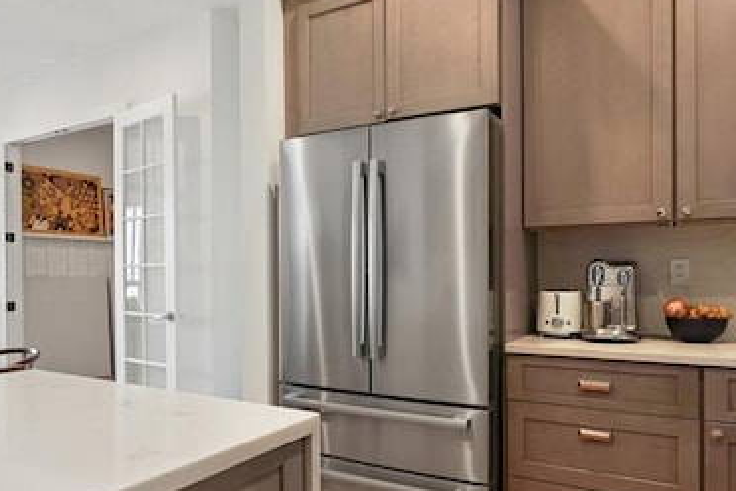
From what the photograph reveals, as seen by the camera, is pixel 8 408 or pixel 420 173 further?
pixel 420 173

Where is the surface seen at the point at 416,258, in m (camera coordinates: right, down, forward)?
(0.17, 0.05, 2.36)

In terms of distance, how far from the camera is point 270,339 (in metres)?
2.69

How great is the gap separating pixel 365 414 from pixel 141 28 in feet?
10.5

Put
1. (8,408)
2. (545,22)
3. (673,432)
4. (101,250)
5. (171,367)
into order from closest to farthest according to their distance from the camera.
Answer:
(8,408) → (673,432) → (545,22) → (171,367) → (101,250)

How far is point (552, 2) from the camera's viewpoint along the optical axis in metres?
2.62

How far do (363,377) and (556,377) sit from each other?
0.72 m

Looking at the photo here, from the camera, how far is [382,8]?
2.62 m

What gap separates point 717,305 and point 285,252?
68.0 inches

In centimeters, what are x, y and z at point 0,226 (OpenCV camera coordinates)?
(-302, -16, 469)

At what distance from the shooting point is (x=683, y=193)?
2.42m

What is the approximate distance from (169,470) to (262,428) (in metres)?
0.26

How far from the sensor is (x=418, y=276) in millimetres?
2347

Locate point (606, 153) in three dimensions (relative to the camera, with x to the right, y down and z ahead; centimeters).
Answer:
(91, -35, 253)

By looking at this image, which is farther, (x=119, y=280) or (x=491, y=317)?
(x=119, y=280)

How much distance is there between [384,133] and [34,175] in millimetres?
4535

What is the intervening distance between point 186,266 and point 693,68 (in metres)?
2.95

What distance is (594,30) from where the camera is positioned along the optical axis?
256cm

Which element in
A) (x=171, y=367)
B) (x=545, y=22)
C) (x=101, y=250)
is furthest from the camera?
(x=101, y=250)

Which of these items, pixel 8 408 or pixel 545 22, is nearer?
pixel 8 408

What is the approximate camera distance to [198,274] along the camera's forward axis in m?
3.93

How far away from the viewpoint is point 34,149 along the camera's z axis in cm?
570

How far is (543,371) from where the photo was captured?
7.61ft
